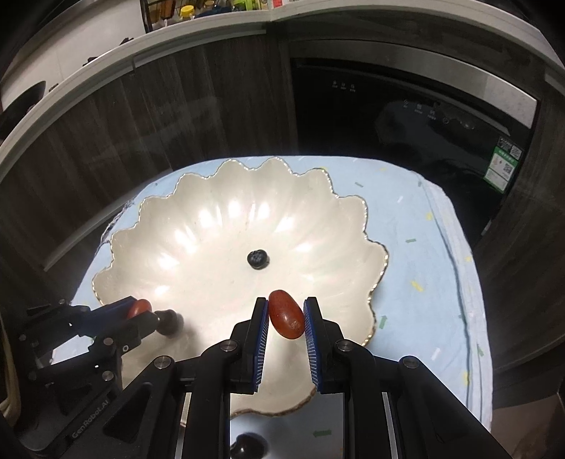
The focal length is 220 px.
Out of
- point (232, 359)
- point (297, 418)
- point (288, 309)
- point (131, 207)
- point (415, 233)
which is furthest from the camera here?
point (131, 207)

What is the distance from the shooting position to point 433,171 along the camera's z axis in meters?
0.331

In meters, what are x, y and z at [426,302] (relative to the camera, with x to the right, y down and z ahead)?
(0.145, 0.071, 0.178)

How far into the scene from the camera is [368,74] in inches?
13.06

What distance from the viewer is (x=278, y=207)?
26.3 cm

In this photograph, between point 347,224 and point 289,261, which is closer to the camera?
point 347,224

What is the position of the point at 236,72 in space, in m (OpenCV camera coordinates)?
(-0.122, -0.424, 0.473)

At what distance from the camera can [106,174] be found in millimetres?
430

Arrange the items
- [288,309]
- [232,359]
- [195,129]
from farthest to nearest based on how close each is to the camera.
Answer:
[195,129]
[288,309]
[232,359]

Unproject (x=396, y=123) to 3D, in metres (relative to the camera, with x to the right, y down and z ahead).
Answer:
(0.218, -0.211, 0.352)

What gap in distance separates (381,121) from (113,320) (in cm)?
50.8

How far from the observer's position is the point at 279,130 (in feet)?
2.193

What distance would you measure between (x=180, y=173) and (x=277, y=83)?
40.1 centimetres

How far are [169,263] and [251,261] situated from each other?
110 millimetres

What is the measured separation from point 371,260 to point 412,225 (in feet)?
0.427

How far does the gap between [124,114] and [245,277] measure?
499mm

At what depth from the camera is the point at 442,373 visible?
0.125m

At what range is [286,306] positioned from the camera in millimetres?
109

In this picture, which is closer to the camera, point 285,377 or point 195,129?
point 285,377

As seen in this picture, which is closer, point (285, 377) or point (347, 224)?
point (285, 377)

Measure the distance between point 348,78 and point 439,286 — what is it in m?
0.435

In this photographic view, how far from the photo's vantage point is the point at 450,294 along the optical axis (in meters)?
0.176

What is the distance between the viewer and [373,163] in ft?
1.118
